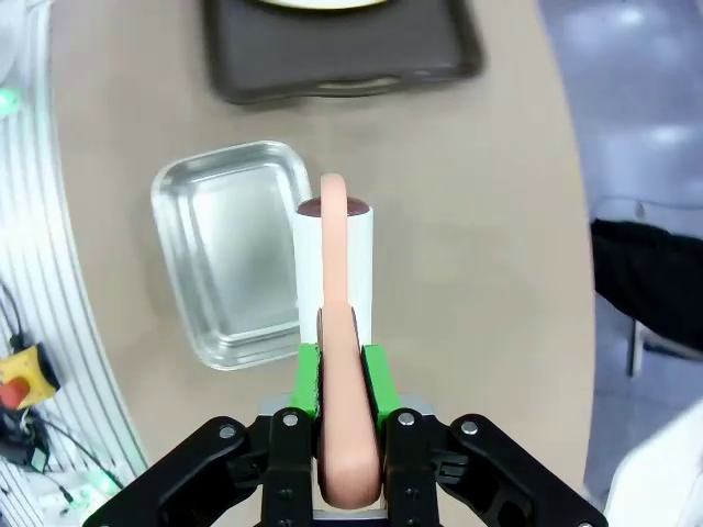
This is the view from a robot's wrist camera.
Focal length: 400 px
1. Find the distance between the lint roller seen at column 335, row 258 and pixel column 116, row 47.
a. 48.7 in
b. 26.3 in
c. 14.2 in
c
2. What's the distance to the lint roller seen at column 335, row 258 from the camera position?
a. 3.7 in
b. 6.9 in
b
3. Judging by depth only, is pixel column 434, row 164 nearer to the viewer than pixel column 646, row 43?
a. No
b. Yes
b
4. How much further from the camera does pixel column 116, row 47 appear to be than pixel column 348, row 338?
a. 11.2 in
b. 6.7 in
b
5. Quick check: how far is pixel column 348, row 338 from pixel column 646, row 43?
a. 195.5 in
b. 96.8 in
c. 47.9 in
b
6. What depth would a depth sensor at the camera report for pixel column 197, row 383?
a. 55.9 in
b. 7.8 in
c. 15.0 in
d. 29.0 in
c
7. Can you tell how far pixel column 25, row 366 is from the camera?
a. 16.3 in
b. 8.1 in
a
